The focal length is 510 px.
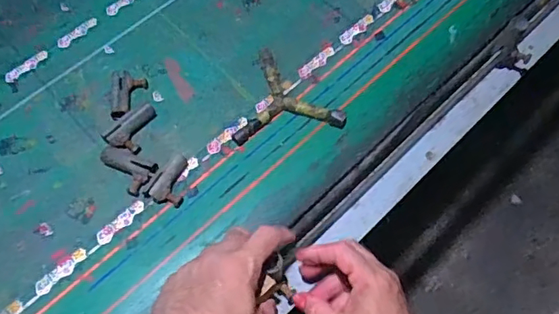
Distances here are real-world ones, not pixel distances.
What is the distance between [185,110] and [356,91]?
209mm

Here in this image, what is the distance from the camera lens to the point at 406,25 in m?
0.668

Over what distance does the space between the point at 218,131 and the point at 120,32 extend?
7.86 inches

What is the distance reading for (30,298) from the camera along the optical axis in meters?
0.519

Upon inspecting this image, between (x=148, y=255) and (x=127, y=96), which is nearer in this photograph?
(x=148, y=255)

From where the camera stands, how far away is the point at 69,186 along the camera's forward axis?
1.872ft

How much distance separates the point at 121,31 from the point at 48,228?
0.892 ft

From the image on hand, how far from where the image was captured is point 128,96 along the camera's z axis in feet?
2.019

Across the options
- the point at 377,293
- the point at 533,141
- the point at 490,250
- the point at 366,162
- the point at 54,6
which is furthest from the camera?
the point at 533,141

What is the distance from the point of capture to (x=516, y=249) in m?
1.379

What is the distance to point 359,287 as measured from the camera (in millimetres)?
443

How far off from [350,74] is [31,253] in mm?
417

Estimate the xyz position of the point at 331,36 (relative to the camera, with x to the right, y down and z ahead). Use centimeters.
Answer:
(6.7, -15.7, 66.4)

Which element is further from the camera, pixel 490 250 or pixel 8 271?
pixel 490 250

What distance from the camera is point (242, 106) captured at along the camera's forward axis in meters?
0.618

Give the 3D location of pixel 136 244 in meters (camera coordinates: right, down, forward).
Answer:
(-0.151, 0.093, 0.543)

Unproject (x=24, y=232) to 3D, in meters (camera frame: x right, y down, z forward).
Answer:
(-0.273, 0.081, 0.548)

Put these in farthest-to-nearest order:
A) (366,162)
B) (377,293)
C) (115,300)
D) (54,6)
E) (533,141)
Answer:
1. (533,141)
2. (54,6)
3. (366,162)
4. (115,300)
5. (377,293)

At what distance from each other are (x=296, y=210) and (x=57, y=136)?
0.293 metres

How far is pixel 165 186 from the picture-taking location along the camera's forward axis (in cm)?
55.8

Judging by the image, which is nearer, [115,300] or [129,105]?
[115,300]

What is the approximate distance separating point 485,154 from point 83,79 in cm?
119.9

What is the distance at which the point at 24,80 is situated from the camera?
2.082 feet
